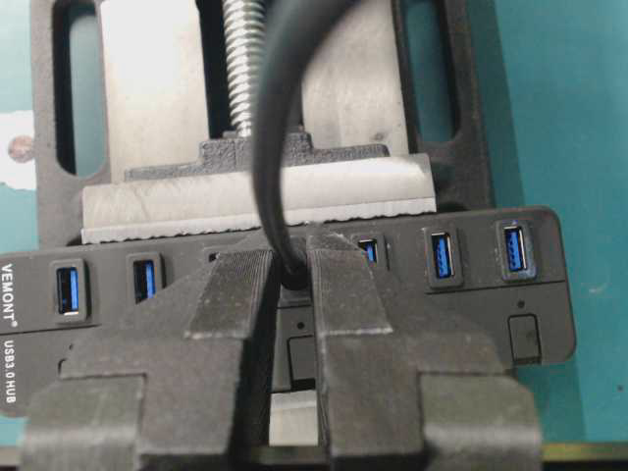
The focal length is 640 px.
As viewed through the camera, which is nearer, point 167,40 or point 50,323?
point 50,323

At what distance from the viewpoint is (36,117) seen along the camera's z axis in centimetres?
23.0

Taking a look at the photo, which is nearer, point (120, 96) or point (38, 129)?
point (120, 96)

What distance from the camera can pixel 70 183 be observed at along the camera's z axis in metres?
0.23

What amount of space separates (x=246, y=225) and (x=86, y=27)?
0.12m

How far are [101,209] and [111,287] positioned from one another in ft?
0.07

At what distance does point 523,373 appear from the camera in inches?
9.11

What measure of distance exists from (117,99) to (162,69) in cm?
1.8

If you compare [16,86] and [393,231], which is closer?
[393,231]

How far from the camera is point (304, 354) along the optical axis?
0.18m

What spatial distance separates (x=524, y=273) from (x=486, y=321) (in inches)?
0.68

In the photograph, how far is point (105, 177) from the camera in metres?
0.23

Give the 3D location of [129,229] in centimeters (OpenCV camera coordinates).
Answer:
(-5.1, -0.4, 18.1)

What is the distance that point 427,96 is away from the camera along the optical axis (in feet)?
0.80

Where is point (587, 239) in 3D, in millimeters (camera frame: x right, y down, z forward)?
(103, -1, 237)

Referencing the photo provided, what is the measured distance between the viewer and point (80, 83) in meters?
0.24

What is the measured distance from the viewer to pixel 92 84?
241 mm
